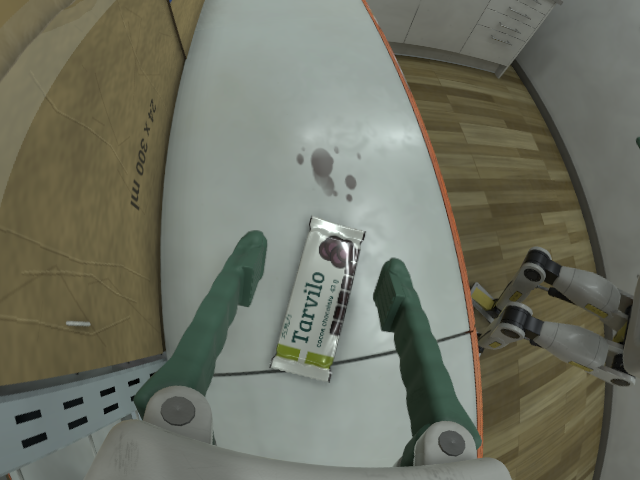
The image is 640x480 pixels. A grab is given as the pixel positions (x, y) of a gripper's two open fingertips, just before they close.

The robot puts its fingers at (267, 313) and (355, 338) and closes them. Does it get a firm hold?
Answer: Yes

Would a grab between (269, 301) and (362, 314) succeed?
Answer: Yes

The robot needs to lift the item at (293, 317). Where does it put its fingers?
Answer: [[278, 287], [359, 308]]

